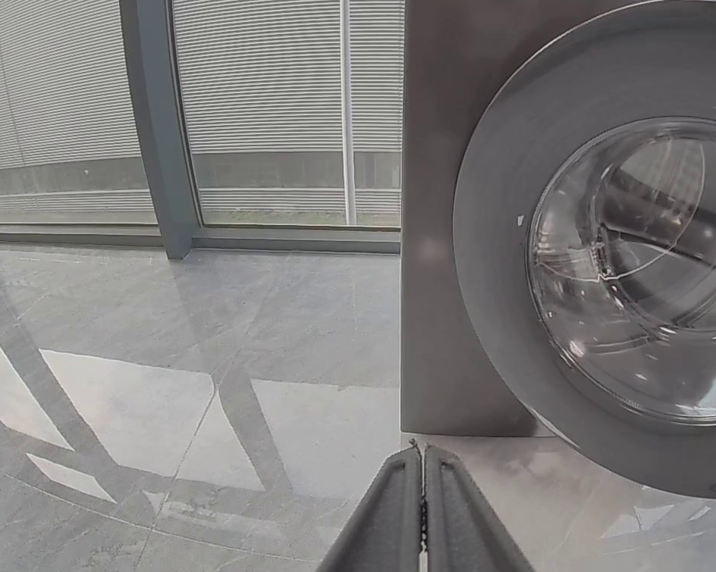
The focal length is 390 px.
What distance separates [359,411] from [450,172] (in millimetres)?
524

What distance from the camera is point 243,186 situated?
4.220 feet

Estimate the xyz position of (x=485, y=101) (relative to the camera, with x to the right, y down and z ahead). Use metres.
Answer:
(0.129, -0.190, 0.365)

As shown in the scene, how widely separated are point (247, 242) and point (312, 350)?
56.1cm

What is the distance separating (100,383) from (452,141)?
2.989 feet

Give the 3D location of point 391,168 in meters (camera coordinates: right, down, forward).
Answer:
(0.100, -0.362, 1.179)

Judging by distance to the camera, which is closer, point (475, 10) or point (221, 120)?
point (475, 10)

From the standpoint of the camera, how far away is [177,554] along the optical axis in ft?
1.77

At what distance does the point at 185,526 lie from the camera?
1.899 ft

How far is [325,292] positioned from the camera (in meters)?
1.11

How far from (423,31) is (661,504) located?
799 mm

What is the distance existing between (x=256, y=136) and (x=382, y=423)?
0.93 metres

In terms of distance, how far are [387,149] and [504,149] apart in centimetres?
84.1

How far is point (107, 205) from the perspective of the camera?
137.3 cm

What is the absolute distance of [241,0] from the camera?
95.1cm

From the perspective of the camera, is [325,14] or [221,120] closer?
[325,14]

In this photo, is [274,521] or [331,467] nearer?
[274,521]

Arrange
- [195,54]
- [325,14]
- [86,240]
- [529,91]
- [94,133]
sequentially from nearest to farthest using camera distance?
1. [529,91]
2. [325,14]
3. [195,54]
4. [94,133]
5. [86,240]

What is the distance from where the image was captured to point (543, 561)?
1.603ft

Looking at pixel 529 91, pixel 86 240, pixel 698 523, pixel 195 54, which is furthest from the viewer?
pixel 86 240

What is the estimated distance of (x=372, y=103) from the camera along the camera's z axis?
3.516ft

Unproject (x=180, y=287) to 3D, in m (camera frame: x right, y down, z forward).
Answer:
(-0.536, 0.011, 1.159)

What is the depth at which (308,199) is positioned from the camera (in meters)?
1.28
